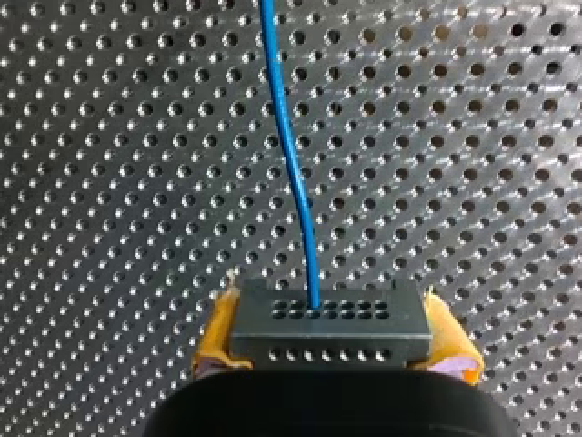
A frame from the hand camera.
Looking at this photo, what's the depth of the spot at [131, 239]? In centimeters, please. Somewhere near 38.9 cm.
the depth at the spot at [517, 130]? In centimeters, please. 30.8 cm, roughly.
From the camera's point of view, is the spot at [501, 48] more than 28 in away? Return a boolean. false
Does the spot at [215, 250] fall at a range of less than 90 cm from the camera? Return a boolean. true
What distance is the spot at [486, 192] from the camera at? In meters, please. Its depth is about 0.325 m.
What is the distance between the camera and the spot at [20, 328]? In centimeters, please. That's 44.0 cm.
